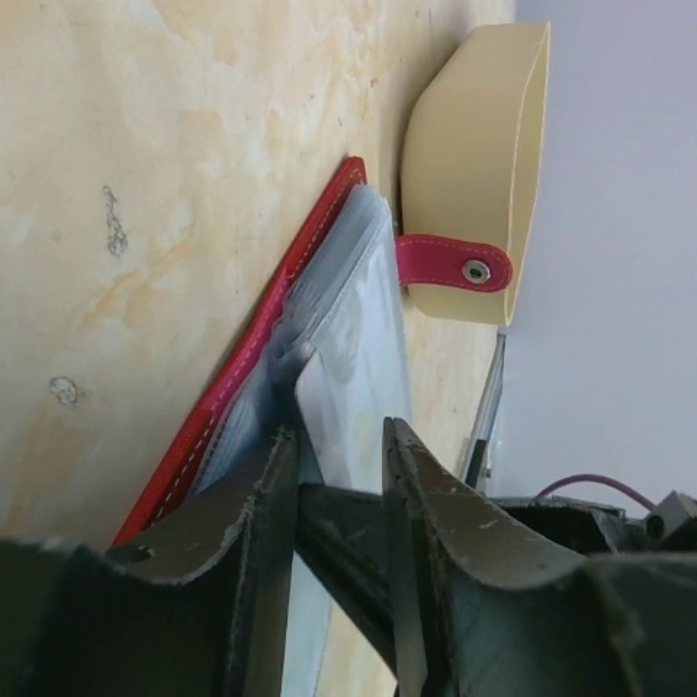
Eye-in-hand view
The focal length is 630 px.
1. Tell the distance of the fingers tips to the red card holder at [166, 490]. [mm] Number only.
50
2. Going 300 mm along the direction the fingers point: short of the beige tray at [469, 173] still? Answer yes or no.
No
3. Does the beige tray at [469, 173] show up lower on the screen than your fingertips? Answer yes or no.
No
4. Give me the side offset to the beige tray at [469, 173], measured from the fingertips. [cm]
right by 4.7
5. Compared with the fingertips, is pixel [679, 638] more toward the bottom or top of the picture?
Bottom
